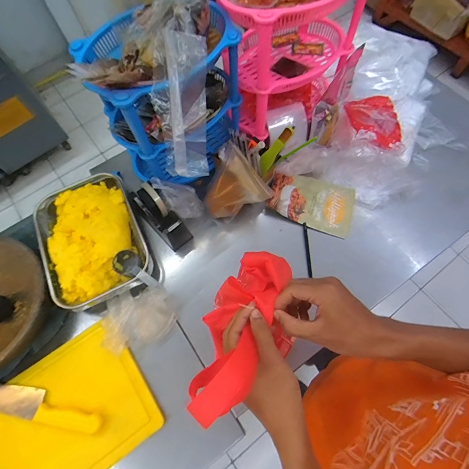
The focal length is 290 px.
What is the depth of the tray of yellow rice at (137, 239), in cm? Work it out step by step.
Edges: (66, 187), (111, 298)
Real span ≈ 27.6 cm
Apparent span = √((111 - 66)² + (298 - 187)²) = 120 px
Distance = focal length × real span / apparent span = 290 × 27.6 / 120 = 66.7 cm
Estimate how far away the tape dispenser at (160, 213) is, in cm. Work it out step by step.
Edges: (138, 189), (184, 245)
Real span ≈ 16.8 cm
Apparent span = √((184 - 138)² + (245 - 189)²) = 72 px
Distance = focal length × real span / apparent span = 290 × 16.8 / 72 = 67.7 cm
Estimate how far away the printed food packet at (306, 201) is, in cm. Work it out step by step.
Edges: (270, 185), (354, 209)
Real span ≈ 21.3 cm
Apparent span = √((354 - 270)² + (209 - 185)²) = 87 px
Distance = focal length × real span / apparent span = 290 × 21.3 / 87 = 71.0 cm
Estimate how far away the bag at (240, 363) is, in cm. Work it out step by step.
Edges: (286, 261), (197, 421)
Real span ≈ 22.9 cm
Apparent span = √((286 - 197)² + (421 - 261)²) = 183 px
Distance = focal length × real span / apparent span = 290 × 22.9 / 183 = 36.3 cm
